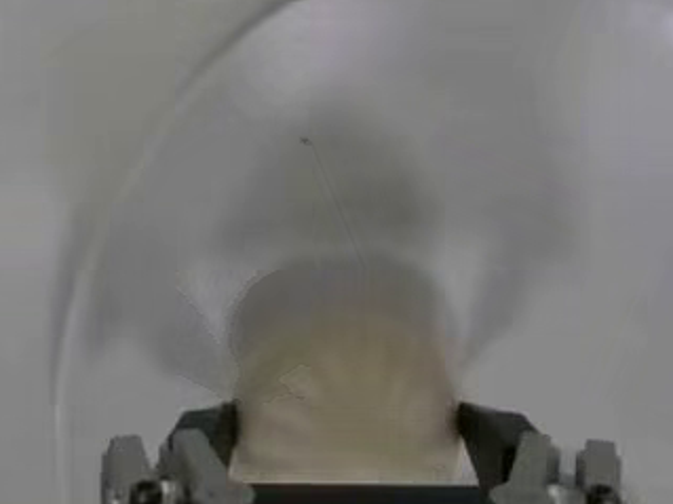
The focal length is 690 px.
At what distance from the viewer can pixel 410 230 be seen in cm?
24.5

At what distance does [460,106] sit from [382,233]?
0.168 feet

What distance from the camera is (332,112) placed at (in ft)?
0.762

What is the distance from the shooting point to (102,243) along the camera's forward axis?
0.705ft

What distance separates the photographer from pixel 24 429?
23.4 cm

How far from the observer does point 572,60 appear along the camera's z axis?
0.239 metres

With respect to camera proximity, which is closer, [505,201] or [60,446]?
[60,446]

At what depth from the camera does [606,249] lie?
256 mm

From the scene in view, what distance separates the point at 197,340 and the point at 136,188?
0.177 feet

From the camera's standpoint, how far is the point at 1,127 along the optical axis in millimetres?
232

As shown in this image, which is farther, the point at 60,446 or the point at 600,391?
the point at 600,391

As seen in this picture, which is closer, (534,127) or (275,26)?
(275,26)

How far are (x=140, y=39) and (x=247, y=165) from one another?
0.061 meters

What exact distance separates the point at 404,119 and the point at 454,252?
0.165ft

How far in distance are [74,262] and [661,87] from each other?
0.698 feet

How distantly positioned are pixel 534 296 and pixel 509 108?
0.223 ft

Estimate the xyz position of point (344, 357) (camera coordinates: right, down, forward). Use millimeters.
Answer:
(3, 36, 236)

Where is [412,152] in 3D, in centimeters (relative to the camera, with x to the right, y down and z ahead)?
(2.6, -3.4, 24.2)

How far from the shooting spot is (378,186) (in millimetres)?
241

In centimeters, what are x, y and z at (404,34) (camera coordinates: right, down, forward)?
(2.2, -7.2, 23.0)

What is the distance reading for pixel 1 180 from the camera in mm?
232
